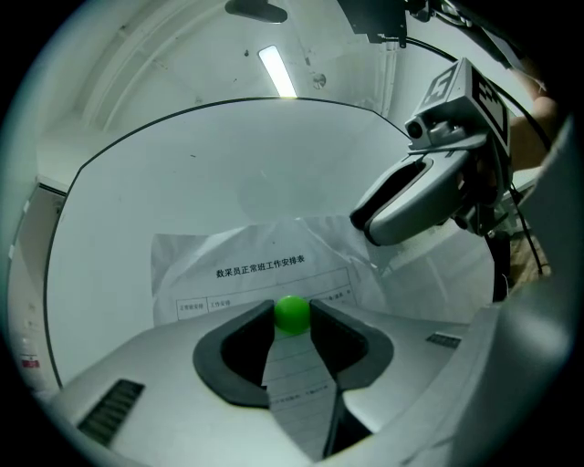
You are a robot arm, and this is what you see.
**Question:** In the actual world, the whiteboard at pixel x=219, y=164 is how far from the surface at x=295, y=285 (cm)?
**Answer:** 17.6 cm

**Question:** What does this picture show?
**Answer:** A fisheye view from a gripper shows a large white board with a printed sheet of paper on it, a round green object at the gripper's fingertips, and another robotic gripper on the right.

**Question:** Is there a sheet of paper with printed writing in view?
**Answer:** Yes, a sheet with printed Chinese text is in view.

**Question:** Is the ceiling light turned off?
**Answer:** No, it's lit.

